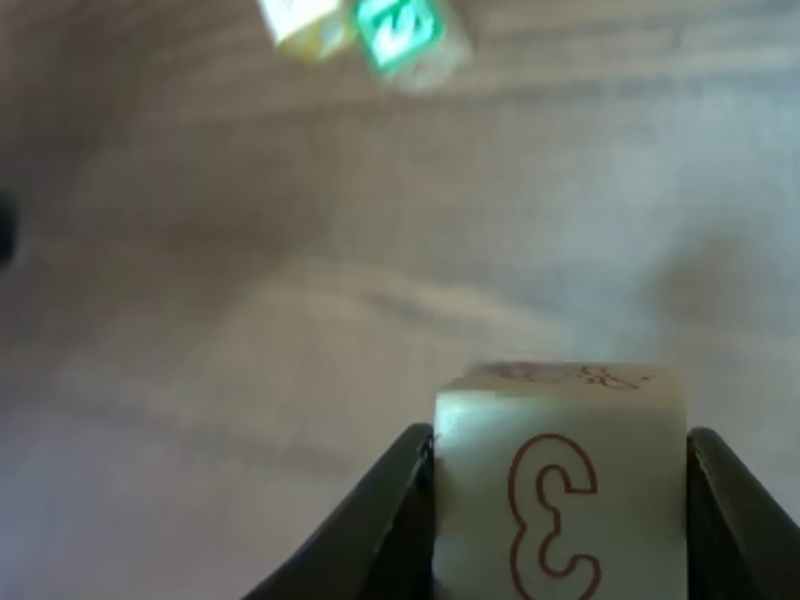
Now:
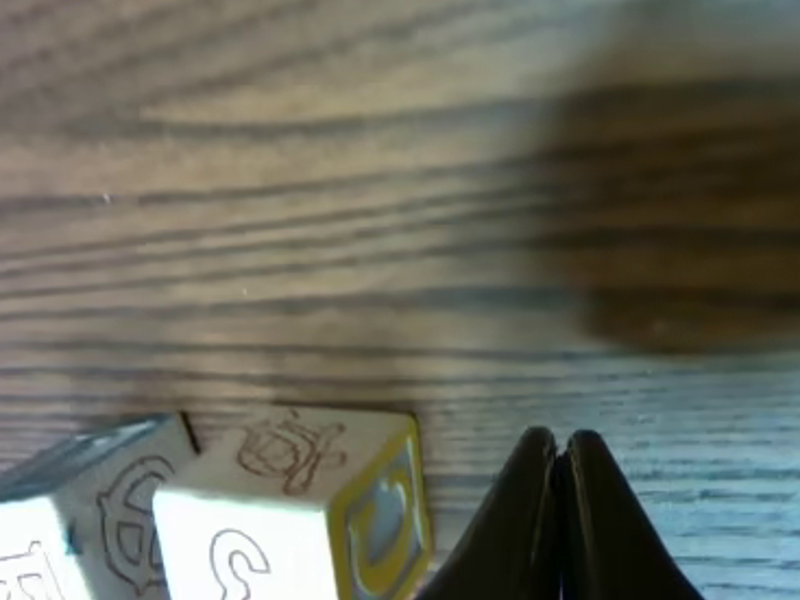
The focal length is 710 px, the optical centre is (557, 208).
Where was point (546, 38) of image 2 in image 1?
[767, 336]
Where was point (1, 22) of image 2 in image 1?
[488, 237]
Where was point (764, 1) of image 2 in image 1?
out of view
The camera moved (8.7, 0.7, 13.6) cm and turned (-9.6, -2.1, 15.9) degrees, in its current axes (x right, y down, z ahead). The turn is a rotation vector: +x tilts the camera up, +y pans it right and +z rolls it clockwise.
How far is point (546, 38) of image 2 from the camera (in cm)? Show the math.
Match in image 1: (767, 336)
Lens distortion: small
Without the rotation = (767, 336) rotated by (9.6, 2.1, -15.9) degrees = (804, 152)
Disparity in x = 804 - 546 = 258 px
Pixels from centre = 804 - 557 = 247 px
Depth = (focal length * move right - pixels from centre * move ahead) / disparity = (710 * 8.7 - 247 * 13.6) / 258 = (6177 - 3359.2) / 258 = 2817.8 / 258 = 10.9 cm
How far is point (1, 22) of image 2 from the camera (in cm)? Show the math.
Match in image 1: (488, 237)
Lens distortion: too large to triangulate
Estimated depth ~ 13.4 cm
